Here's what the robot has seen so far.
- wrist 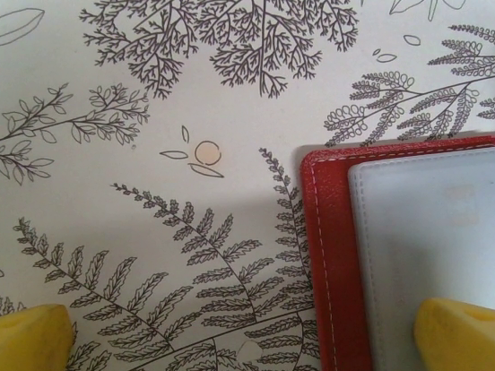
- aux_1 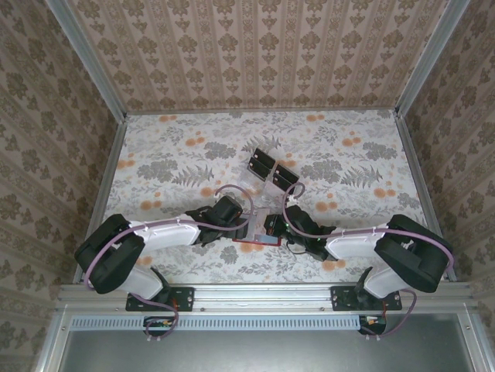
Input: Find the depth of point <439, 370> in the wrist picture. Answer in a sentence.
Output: The camera depth at point <439, 370> in the wrist picture is 8.5 centimeters.
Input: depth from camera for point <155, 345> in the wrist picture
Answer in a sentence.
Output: Point <155, 345> in the wrist picture has a depth from the camera of 9.6 centimeters.
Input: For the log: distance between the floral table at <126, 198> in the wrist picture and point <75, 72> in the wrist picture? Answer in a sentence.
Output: Measured point to point, the floral table at <126, 198> in the wrist picture and point <75, 72> in the wrist picture are 4.0 centimeters apart.
